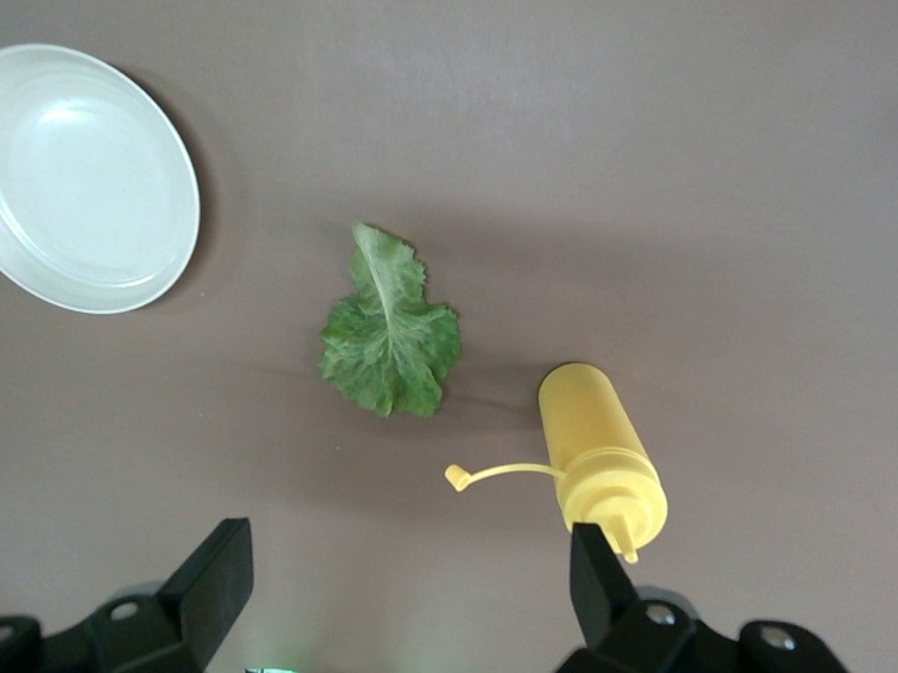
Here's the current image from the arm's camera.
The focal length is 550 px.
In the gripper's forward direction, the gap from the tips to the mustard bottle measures 15.7 cm.
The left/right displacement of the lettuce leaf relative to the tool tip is 3.9 cm left.
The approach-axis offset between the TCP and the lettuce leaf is 29.2 cm.
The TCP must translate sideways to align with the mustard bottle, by 10.0 cm right.
